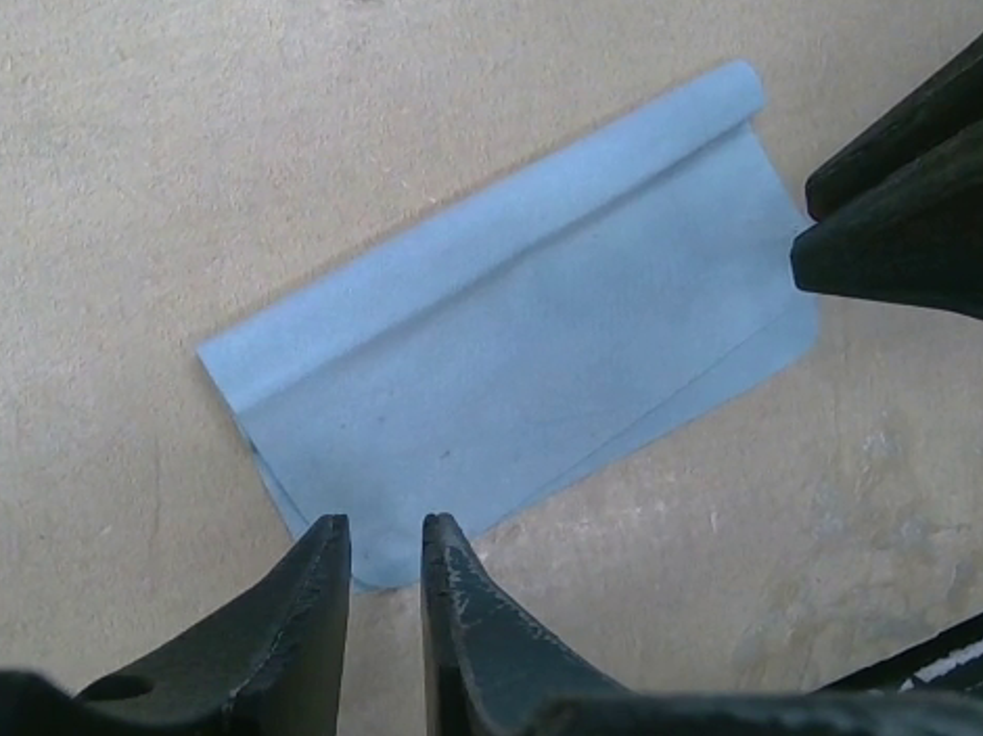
Where does the light blue cleaning cloth at (603, 295) sit laterally compared with the fingertips in cm? Reply in plain English. Something like 4.7 centimetres right.
Report the depth value at the light blue cleaning cloth at (603, 295). Use cm. Reply in plain English. 18.3 centimetres from the camera.
